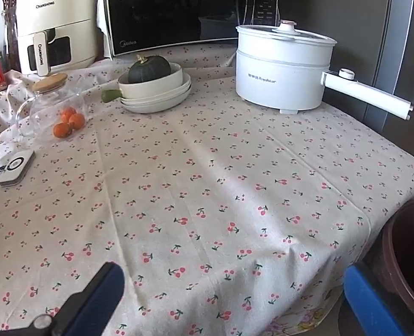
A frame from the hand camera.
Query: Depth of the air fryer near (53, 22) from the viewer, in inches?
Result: Looks like 20.4 in.
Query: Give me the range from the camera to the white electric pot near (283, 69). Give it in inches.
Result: 19.5 in or so.
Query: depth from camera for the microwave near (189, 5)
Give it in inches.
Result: Looks like 22.1 in.
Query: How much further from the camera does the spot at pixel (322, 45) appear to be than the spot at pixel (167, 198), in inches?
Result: 4.1 in more distance.
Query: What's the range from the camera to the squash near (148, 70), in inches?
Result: Estimated at 21.2 in.
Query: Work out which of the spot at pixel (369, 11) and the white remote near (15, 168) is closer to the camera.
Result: It looks like the white remote near (15, 168) is nearer.
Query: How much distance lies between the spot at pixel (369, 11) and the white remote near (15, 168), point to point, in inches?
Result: Just about 35.0 in.
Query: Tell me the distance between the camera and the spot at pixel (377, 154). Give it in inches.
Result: About 16.8 in.
